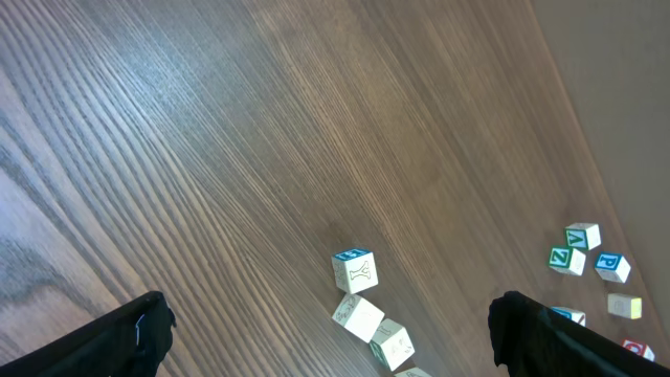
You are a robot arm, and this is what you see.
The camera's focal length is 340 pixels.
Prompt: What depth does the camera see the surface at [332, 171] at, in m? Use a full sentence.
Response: The camera sees the surface at [332, 171] at a depth of 0.325 metres.

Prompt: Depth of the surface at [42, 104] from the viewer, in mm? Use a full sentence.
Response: From where the picture was taken, the surface at [42, 104] is about 231 millimetres away.

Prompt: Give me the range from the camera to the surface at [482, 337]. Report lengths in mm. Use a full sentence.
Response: The surface at [482, 337] has a depth from the camera of 403 millimetres.

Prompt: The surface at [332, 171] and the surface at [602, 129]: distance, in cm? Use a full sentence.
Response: Measured point to point, the surface at [332, 171] and the surface at [602, 129] are 43.1 centimetres apart.

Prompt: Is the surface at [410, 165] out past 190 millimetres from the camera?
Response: Yep

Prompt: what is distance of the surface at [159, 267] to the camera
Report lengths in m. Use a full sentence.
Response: The z-distance from the camera to the surface at [159, 267] is 0.259 metres.

